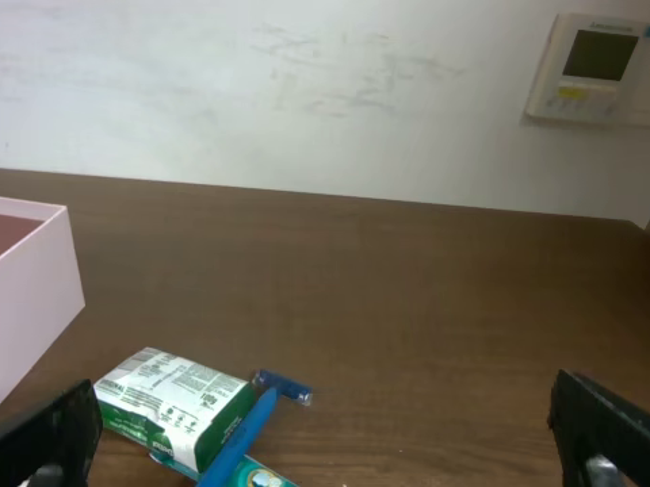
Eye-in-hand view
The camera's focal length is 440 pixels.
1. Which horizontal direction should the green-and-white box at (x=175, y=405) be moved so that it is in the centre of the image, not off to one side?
right
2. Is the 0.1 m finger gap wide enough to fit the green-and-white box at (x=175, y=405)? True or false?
true
